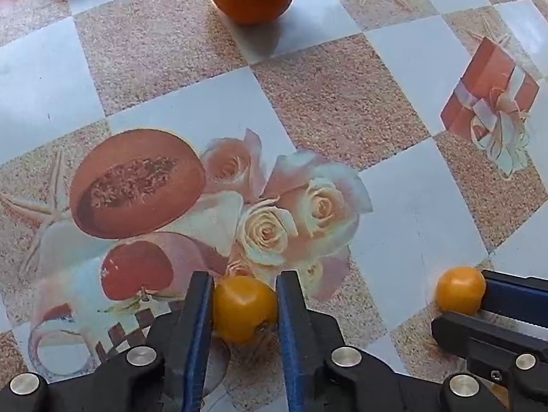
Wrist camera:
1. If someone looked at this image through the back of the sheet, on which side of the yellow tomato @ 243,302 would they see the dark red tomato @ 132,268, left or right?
Right
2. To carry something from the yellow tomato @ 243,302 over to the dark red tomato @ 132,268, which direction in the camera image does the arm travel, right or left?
Left
